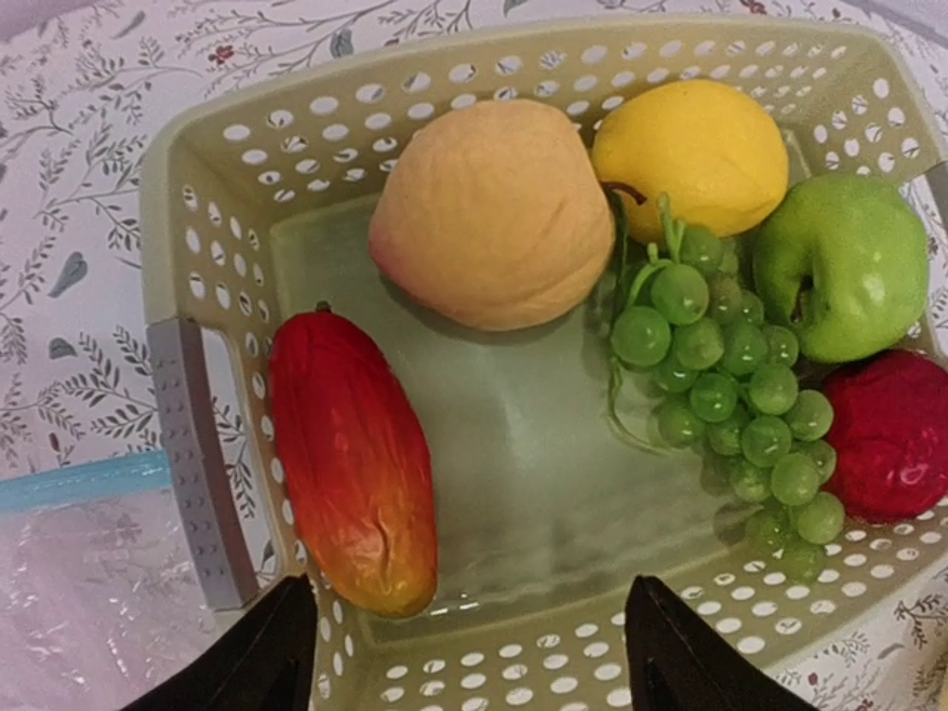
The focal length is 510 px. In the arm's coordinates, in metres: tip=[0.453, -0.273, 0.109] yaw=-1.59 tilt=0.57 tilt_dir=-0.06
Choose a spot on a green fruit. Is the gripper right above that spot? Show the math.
Green fruit: at (840, 252)
Going straight down, the gripper lands at: (465, 510)
Gap right in the picture ≈ 0.133 m
Gap up in the picture ≈ 0.092 m
Picture right, in the arm's axes = (cos(yaw), sin(yaw)) = (cos(-1.59), sin(-1.59)) = (-0.019, -1.000)
Picture up, in the arm's axes = (-sin(yaw), cos(yaw)) = (1.000, -0.019)
Move = gap right * picture right + gap up * picture up = 0.133 * (-0.019, -1.000) + 0.092 * (1.000, -0.019) = (0.089, -0.135) m
New position = tip + move = (0.453, -0.273) + (0.089, -0.135) = (0.542, -0.408) m
Length of the move = sqrt(0.089^2 + (-0.135)^2) = 0.162 m
Lined up (within 0.02 m)? 0.162 >= 0.02, so no
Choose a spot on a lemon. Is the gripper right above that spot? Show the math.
Lemon: at (696, 141)
Going straight down, the gripper lands at: (465, 510)
Gap right in the picture ≈ 0.077 m
Gap up in the picture ≈ 0.125 m
Picture right, in the arm's axes = (cos(yaw), sin(yaw)) = (cos(-1.59), sin(-1.59)) = (-0.019, -1.000)
Picture up, in the arm's axes = (-sin(yaw), cos(yaw)) = (1.000, -0.019)
Move = gap right * picture right + gap up * picture up = 0.077 * (-0.019, -1.000) + 0.125 * (1.000, -0.019) = (0.124, -0.079) m
New position = tip + move = (0.453, -0.273) + (0.124, -0.079) = (0.577, -0.352) m
Length of the move = sqrt(0.124^2 + (-0.079)^2) = 0.147 m
Lined up (within 0.02 m)? 0.147 >= 0.02, so no
